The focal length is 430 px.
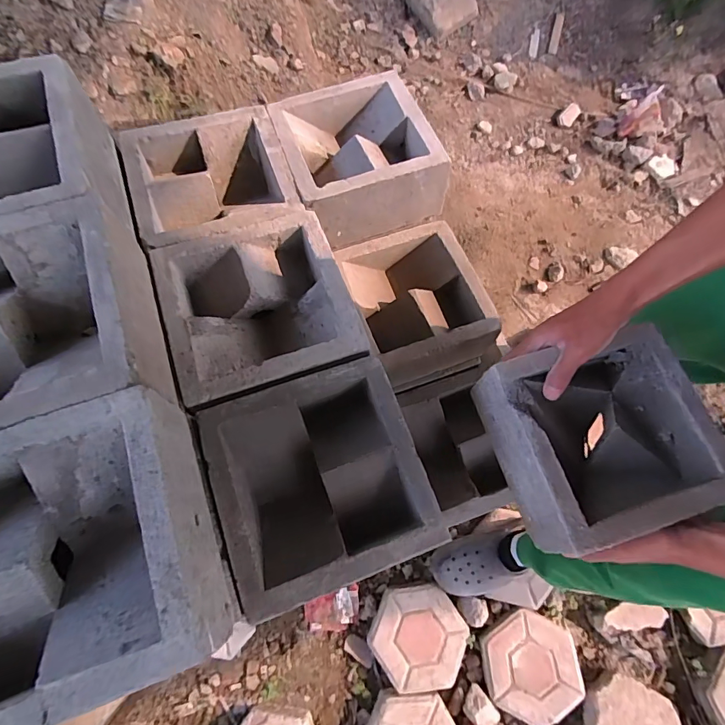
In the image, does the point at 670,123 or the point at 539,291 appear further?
the point at 670,123

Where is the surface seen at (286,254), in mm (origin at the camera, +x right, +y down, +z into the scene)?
(-94, -133, 525)

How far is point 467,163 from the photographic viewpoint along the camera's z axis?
56.63 inches

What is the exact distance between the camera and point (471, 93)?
60.10 inches

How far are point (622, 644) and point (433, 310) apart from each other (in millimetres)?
921

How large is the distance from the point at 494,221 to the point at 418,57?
2.290 ft

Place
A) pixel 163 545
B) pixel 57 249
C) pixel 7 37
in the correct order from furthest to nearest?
pixel 7 37 > pixel 57 249 > pixel 163 545

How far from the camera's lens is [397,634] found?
919 millimetres

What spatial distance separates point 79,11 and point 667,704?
6.713ft

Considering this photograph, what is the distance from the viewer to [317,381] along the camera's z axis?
44.7 cm

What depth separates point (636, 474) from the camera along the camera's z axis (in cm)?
45.2

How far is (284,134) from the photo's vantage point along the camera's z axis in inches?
22.52

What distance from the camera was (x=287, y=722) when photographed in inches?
33.81

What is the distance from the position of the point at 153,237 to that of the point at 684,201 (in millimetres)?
1589

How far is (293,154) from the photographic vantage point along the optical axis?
56.6cm

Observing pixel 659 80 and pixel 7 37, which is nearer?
pixel 7 37

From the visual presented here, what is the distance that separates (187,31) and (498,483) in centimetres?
132.0

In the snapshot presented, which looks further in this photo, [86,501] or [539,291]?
[539,291]

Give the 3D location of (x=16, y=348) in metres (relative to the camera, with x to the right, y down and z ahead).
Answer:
(-0.298, -0.012, 0.367)

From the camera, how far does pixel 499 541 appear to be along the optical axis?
36.83 inches

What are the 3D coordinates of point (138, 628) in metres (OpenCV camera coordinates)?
(-0.151, 0.179, 0.287)

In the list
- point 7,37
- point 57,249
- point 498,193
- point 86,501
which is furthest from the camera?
point 498,193

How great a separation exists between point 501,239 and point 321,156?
36.60 inches
